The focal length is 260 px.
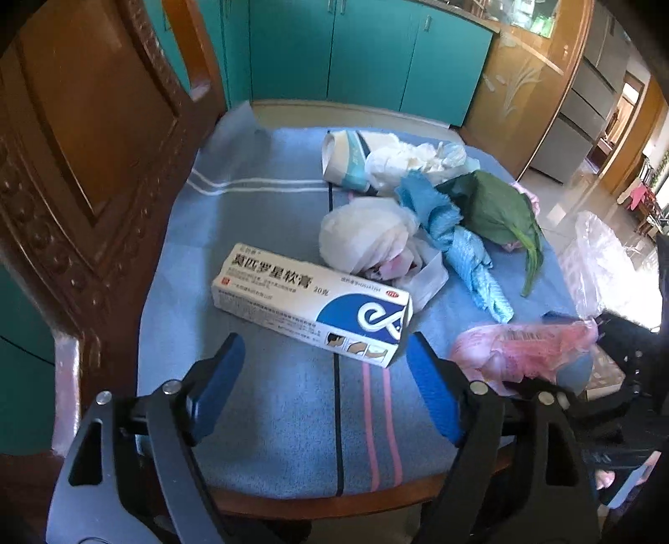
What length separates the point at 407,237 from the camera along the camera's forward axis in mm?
164

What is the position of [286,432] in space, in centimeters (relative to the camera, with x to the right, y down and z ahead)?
(-2.4, 10.4, 14.0)

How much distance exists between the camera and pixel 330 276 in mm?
177

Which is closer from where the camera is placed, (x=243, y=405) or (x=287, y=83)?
(x=243, y=405)

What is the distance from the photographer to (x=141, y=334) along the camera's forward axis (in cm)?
16.4

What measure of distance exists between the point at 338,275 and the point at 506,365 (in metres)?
0.13

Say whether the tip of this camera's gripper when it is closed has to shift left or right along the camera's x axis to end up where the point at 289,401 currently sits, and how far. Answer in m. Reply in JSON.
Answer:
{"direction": "left", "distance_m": 0.022}

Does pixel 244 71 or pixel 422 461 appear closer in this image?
pixel 422 461

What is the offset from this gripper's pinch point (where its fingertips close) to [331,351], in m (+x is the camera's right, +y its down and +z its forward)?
(0.006, 0.022, 0.042)

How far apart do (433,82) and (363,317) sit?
1.52 m

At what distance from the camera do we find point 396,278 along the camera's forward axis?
171 mm

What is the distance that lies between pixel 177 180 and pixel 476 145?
5.114 feet

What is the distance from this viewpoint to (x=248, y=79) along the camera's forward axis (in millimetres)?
1053

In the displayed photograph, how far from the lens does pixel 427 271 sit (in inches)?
7.00

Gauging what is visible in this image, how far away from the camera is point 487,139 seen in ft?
3.46

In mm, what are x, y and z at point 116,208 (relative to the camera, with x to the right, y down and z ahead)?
(-112, -33, 101)

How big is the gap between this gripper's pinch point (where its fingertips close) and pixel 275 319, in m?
0.05

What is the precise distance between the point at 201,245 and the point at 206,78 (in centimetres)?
19.4

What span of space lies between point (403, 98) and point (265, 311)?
1516mm

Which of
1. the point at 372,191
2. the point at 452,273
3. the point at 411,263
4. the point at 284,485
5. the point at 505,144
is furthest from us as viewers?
the point at 505,144

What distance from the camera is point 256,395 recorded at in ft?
0.50

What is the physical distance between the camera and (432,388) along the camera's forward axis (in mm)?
82

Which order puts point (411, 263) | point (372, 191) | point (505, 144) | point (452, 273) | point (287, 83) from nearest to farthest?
point (411, 263) < point (452, 273) < point (372, 191) < point (505, 144) < point (287, 83)

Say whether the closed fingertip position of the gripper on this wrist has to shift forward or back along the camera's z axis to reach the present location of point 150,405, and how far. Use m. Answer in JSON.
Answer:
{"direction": "back", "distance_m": 0.073}

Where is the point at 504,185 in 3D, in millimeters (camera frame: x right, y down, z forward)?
(149, -70, 166)

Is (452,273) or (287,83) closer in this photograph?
(452,273)

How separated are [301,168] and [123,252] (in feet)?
0.70
